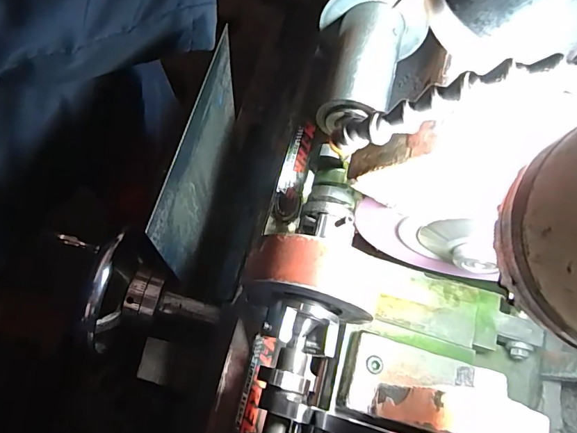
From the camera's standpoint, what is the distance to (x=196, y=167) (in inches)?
12.97

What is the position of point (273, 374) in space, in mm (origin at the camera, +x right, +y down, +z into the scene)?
(-9, 89, 237)

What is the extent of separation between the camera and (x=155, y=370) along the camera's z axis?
32.7 centimetres

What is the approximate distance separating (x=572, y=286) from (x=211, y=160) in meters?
0.295

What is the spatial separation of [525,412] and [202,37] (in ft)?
1.115

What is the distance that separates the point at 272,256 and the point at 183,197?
0.107 m

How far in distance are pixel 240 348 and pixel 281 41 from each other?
407 millimetres

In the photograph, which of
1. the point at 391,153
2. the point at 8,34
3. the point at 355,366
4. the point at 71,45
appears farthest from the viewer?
the point at 355,366

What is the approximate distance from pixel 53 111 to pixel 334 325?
0.944 ft

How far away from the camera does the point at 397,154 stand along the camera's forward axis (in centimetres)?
23.3

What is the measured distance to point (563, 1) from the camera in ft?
0.706

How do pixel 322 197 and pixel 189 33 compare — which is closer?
pixel 322 197

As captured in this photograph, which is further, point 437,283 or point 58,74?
point 437,283

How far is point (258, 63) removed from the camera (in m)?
0.544

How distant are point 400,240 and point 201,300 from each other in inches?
7.46

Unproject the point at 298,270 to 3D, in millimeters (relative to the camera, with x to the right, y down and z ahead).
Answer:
(4, 30, 236)

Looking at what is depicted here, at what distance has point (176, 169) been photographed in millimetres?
279

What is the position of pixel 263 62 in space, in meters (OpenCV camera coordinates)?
(-0.034, -0.194, 0.545)

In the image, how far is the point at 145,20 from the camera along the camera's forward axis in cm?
31.2

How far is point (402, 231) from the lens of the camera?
0.322 metres

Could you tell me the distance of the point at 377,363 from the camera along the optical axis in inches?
13.23

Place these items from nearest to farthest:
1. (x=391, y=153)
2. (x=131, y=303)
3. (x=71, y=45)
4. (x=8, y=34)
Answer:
(x=391, y=153)
(x=8, y=34)
(x=71, y=45)
(x=131, y=303)

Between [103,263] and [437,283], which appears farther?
[437,283]
